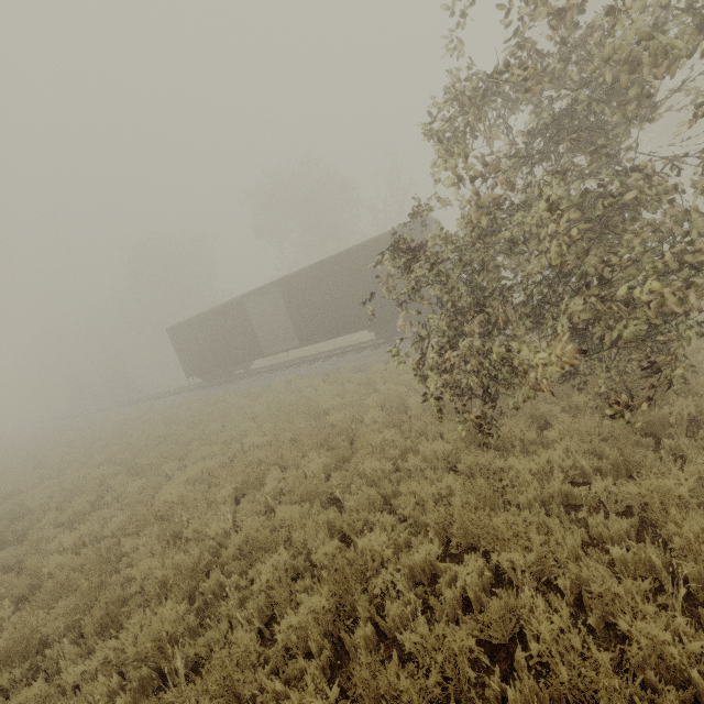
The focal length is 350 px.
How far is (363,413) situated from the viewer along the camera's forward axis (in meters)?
9.69

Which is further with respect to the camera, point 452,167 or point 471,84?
point 471,84

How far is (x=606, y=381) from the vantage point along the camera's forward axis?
5.99m

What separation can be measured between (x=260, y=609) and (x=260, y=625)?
0.31 m

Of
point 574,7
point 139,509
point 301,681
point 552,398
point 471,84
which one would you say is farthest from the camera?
point 139,509

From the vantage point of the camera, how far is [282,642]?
4113 millimetres

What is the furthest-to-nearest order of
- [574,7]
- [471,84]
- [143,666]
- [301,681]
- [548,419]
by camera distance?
1. [548,419]
2. [471,84]
3. [574,7]
4. [143,666]
5. [301,681]

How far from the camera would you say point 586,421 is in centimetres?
570

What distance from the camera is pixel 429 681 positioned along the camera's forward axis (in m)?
2.93

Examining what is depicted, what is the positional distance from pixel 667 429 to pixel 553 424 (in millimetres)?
1550

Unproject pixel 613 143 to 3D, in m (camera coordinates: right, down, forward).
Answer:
(3.86, -3.08, 5.20)

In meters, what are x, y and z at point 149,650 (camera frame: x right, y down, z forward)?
(-2.47, 3.63, 4.28)

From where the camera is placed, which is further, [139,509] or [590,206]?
[139,509]

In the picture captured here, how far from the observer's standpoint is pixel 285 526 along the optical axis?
5691 millimetres

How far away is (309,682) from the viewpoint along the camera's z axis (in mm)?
3318

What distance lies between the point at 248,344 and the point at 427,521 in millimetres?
17322

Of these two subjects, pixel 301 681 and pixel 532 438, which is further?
pixel 532 438

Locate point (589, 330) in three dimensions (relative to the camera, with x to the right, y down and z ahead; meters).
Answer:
(3.79, -0.34, 5.63)

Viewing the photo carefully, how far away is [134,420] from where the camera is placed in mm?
23375

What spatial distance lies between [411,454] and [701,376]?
200 inches
